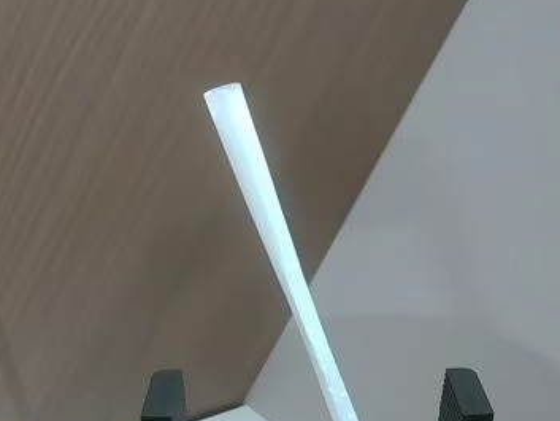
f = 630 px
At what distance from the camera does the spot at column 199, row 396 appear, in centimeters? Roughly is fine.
about 67 cm
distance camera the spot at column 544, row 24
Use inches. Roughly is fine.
about 26 in
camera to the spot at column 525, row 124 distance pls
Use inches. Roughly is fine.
about 26 in
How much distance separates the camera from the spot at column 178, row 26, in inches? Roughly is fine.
about 15 in
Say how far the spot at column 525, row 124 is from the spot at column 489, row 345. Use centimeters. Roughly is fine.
about 24 cm
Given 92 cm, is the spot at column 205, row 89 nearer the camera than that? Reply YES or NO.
YES
